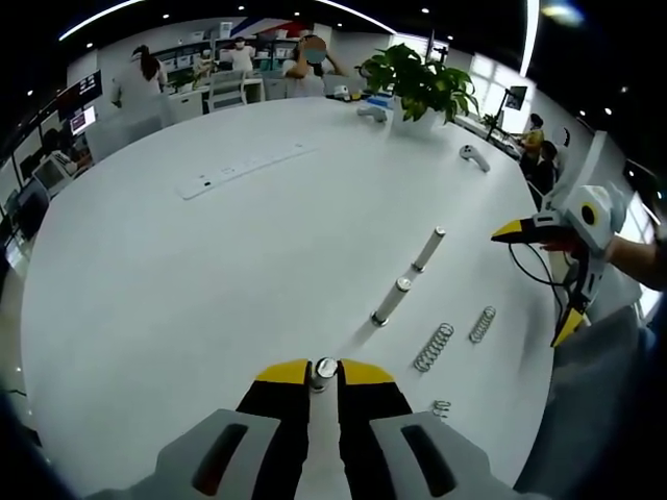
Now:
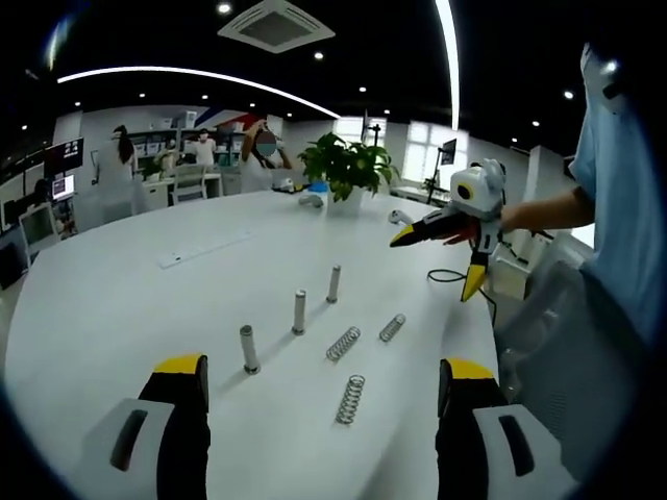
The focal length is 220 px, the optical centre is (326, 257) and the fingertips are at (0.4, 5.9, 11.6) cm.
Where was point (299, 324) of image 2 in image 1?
[383, 313]
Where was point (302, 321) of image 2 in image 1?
[389, 311]
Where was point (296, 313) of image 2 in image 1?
[385, 301]
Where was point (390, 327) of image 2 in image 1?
[480, 325]
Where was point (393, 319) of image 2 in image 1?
[483, 312]
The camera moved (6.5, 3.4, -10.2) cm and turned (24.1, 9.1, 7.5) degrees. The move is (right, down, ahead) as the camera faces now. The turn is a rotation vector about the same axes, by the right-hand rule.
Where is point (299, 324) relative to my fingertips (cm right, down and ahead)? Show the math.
Match in image 1: (383, 313)
Lens distortion: small
Without the rotation = (383, 313) rotated by (-24.1, -9.1, -7.5) degrees = (370, 419)
Disparity in y = 419 - 324 = 95 px
Pixels from centre = 419 - 257 = 162 px
Depth = (focal length × move down - pixels from centre × move ahead) / disparity = (220 × 3.4 - 162 × (-10.2)) / 95 = (748 - (-1652.4)) / 95 = 2400.4 / 95 = 25.3 cm
Right of the camera ≈ -3.2 cm
Down from the camera ≈ 8.0 cm
From the fingertips = (right, down, depth) - fingertips = (-3.2, 8.0, 25.3) - (0.4, 5.9, 11.6) = (-3.6, 2.1, 13.7) cm
If I closed now, would that point be between the fingertips? no
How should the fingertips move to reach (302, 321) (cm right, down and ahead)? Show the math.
Match in image 1: (389, 311)
Lens distortion: small
Without the rotation = (389, 311) rotated by (-24.1, -9.1, -7.5) degrees = (376, 414)
Disparity in y = 414 - 321 = 93 px
Pixels from centre = 414 - 257 = 157 px
Depth = (focal length × move down - pixels from centre × move ahead) / disparity = (220 × 3.4 - 157 × (-10.2)) / 93 = (748 - (-1601.4)) / 93 = 2349.4 / 93 = 25.3 cm
Right of the camera ≈ -2.9 cm
Down from the camera ≈ 7.5 cm
From the fingertips = (right, down, depth) - fingertips = (-2.9, 7.5, 25.3) - (0.4, 5.9, 11.6) = (-3.3, 1.6, 13.7) cm
If I closed now, would that point be between the fingertips? no
